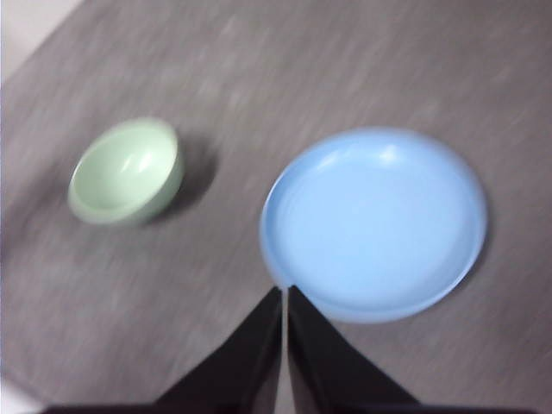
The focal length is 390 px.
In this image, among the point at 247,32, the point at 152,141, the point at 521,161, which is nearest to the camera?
the point at 521,161

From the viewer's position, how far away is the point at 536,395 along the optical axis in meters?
0.28

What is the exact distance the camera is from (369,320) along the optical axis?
0.34m

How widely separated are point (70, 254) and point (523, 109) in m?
0.53

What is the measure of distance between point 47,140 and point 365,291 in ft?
1.76

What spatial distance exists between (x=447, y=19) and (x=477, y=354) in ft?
1.33

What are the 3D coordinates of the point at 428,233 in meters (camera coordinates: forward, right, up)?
(0.359, 0.134, -0.025)

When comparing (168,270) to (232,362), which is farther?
(168,270)

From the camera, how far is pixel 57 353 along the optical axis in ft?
1.34

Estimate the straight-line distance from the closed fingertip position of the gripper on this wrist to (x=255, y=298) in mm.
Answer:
263

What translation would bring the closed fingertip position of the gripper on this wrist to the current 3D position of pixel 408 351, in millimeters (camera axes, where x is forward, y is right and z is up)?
(194, 101, -89)

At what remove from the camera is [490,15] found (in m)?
0.48

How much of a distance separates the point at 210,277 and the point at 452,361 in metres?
0.23

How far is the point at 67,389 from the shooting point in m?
0.38

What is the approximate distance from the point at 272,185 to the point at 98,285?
22.6cm

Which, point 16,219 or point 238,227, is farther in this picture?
point 16,219

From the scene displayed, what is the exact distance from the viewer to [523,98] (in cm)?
40.7

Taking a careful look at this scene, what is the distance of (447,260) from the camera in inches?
13.38

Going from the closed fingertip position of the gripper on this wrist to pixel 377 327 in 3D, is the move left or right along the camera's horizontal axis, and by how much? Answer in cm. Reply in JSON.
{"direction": "right", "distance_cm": 8.0}

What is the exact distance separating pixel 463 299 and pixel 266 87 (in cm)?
35.4

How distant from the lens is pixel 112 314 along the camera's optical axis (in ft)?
1.35

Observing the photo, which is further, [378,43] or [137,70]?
[137,70]

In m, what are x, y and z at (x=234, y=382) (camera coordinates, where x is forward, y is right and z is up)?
(0.072, -0.009, -0.033)

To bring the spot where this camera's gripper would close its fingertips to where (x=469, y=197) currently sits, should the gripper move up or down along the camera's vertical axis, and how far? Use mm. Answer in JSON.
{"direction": "up", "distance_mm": 37}

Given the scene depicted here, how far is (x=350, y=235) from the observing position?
380 mm

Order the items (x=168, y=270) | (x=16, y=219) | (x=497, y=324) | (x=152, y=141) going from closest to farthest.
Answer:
(x=497, y=324), (x=168, y=270), (x=152, y=141), (x=16, y=219)

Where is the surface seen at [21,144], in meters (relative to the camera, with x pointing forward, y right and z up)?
(0.614, -0.412, 0.097)
